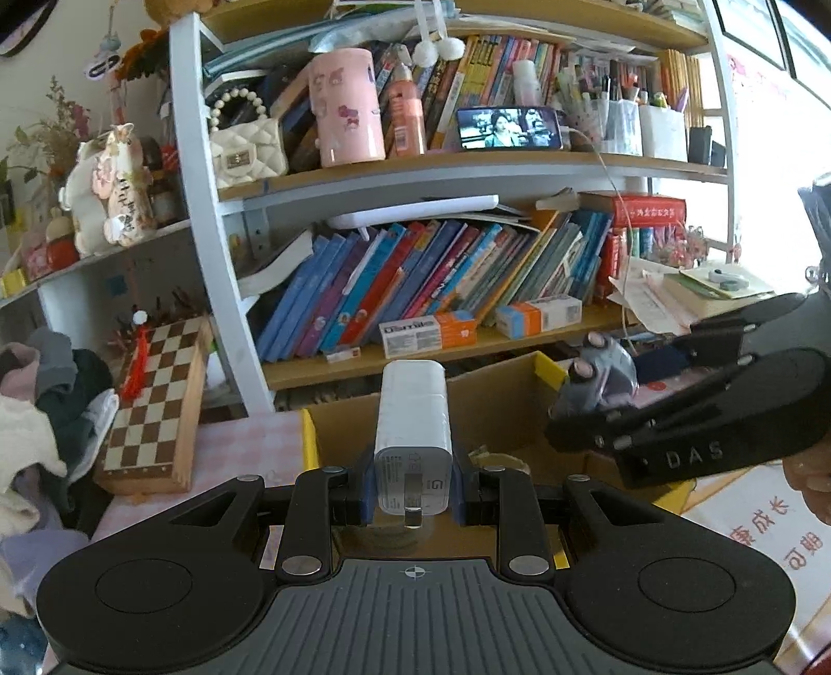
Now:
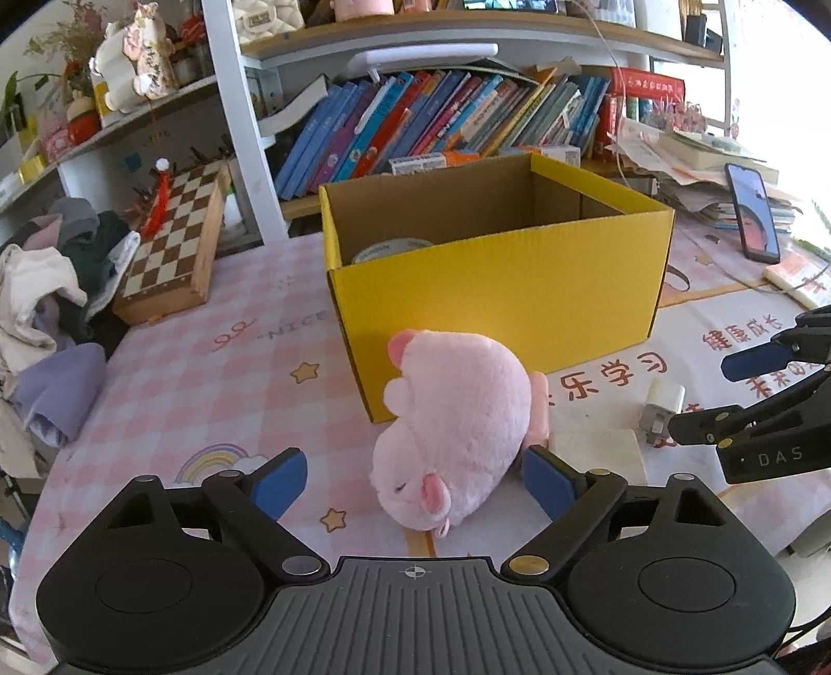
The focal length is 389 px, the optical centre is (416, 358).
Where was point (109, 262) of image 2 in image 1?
[89, 421]
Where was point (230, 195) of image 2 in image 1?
[212, 353]
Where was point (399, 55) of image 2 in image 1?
[390, 215]
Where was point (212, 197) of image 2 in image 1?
[192, 365]
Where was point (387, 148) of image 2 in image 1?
[378, 310]
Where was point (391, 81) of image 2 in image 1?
[381, 235]
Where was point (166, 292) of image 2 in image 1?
[146, 478]
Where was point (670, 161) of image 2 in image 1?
[677, 313]
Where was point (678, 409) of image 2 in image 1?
hidden
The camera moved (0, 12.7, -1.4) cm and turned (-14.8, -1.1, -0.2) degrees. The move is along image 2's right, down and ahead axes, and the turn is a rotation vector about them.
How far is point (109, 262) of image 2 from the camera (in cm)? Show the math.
Same point in image 1: (89, 421)
Lens distortion: too large to triangulate
Depth ≈ 43.9 cm
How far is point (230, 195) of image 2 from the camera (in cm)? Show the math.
Same point in image 1: (212, 353)
Lens distortion: too large to triangulate
Depth ≈ 57.8 cm
